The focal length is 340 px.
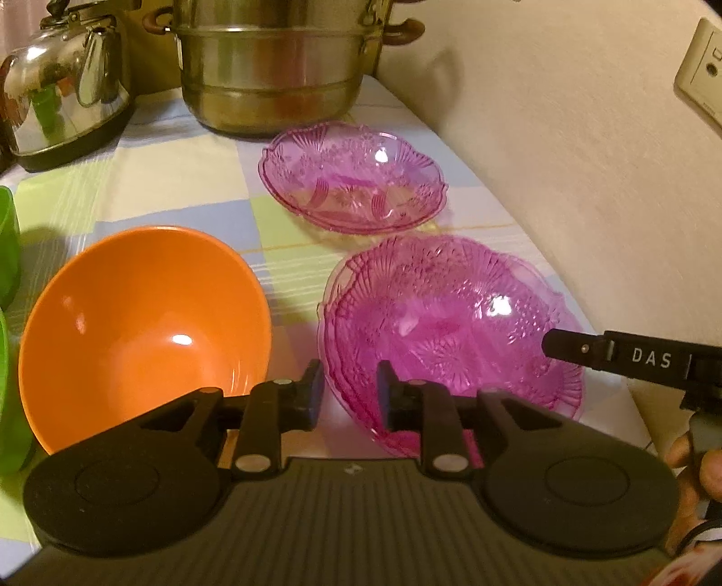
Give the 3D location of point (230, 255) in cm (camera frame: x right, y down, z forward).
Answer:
(-6.6, -1.6, 17.5)

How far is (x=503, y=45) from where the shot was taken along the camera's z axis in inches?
12.31

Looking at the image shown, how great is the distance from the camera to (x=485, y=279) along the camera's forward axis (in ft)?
0.841

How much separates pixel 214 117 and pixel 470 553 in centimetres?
44.5

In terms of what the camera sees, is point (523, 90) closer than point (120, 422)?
No

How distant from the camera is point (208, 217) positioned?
29.6cm

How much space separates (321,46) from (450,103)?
8.92 inches

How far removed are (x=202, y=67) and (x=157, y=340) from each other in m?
0.312

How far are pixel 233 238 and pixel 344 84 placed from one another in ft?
0.801

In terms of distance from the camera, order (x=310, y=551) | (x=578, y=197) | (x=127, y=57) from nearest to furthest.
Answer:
(x=310, y=551) → (x=578, y=197) → (x=127, y=57)

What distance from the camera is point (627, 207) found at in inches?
9.31

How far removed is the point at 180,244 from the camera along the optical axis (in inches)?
7.22

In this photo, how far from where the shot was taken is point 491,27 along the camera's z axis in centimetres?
31.6

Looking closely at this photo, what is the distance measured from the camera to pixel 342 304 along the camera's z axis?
21.7 cm

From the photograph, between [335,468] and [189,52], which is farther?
[189,52]

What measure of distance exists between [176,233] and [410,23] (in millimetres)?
376

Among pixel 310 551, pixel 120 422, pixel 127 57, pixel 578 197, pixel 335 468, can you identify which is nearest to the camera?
pixel 310 551

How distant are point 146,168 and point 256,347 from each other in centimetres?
31.1

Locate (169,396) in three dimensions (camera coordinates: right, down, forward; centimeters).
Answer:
(-11.7, 7.2, 18.5)

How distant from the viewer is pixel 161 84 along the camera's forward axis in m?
0.448

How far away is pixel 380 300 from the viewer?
24.3 cm

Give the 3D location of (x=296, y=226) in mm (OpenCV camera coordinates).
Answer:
(-51, -54, 306)
